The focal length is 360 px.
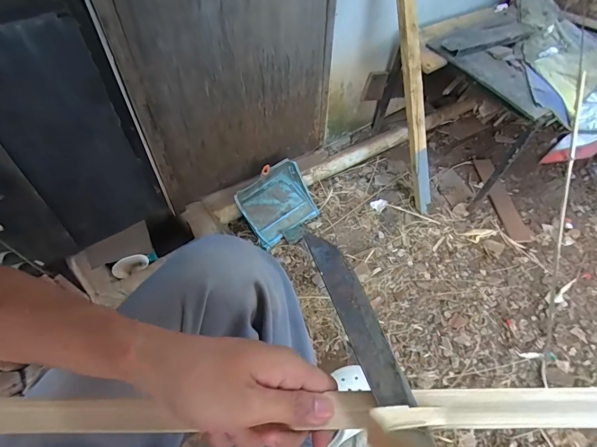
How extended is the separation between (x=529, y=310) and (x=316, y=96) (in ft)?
3.698

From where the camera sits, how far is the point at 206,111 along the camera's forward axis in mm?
1154

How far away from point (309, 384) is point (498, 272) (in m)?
1.383

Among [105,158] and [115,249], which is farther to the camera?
[115,249]

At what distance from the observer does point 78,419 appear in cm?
24.2

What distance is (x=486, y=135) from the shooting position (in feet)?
6.000

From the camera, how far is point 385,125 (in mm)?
1820

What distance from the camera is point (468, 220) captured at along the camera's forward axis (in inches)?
60.31

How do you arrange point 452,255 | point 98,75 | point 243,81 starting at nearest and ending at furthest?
point 98,75 < point 243,81 < point 452,255

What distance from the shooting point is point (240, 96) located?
120.5cm

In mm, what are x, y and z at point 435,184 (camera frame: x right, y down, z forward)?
(638, -182, 1668)

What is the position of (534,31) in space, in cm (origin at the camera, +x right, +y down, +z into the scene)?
(97.2, -78.9, 147.5)

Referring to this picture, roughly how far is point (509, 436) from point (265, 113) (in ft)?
4.238

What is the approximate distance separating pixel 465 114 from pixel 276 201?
4.001 feet

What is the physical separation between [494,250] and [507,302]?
235 mm

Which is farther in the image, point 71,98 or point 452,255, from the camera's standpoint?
point 452,255

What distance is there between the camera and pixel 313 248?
0.256 m

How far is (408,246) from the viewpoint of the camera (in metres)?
1.434

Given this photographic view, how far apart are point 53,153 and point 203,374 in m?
1.100

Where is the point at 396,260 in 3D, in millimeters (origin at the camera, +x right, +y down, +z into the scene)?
(380, 145, 1394)

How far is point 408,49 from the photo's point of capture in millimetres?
1247

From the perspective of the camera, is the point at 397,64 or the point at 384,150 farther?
the point at 384,150

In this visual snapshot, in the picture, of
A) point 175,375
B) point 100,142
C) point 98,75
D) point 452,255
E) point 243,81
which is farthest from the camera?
point 452,255
